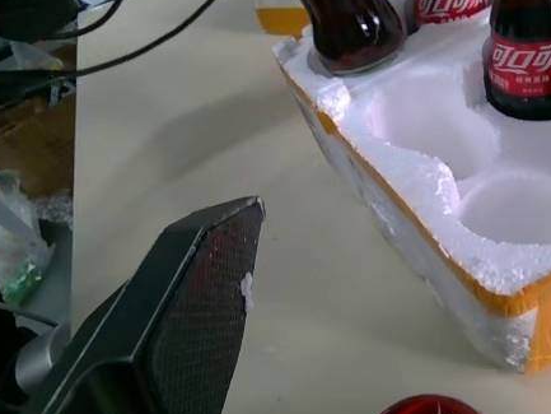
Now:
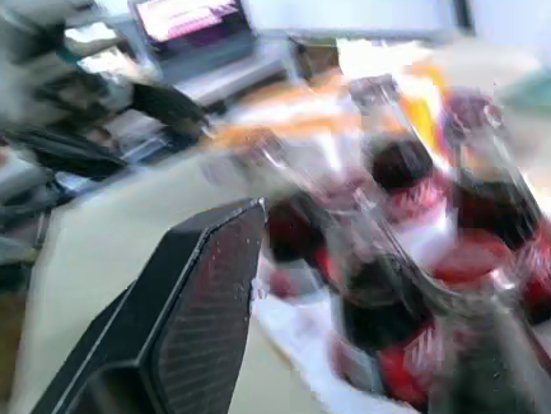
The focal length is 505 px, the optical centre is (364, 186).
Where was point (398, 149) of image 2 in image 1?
out of view
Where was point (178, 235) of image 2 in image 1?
on the gripper
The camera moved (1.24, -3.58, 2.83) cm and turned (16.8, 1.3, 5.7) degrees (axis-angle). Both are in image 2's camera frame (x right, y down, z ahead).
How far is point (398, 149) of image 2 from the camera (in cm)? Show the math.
Same point in image 1: out of view, so can't triangulate
Depth by eye ≈ 32.4 cm
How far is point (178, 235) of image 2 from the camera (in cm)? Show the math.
Same point in image 1: it moves with the camera, so can't triangulate
Depth by eye ≈ 7.6 cm
